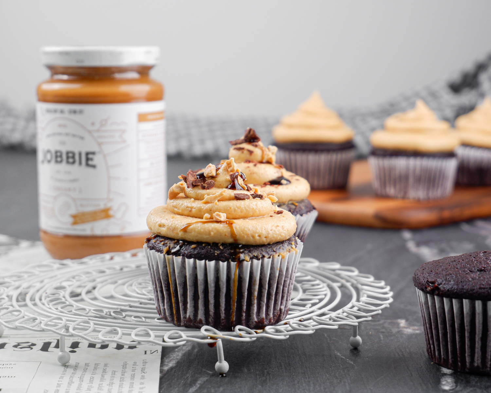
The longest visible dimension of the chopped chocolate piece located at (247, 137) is 15 millimeters.
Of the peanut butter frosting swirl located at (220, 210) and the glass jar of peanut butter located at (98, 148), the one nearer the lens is the peanut butter frosting swirl.
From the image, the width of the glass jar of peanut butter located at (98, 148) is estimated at 72 millimeters.
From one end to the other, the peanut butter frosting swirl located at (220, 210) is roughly 64 millimeters.
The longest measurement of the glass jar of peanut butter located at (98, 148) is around 118 millimeters.
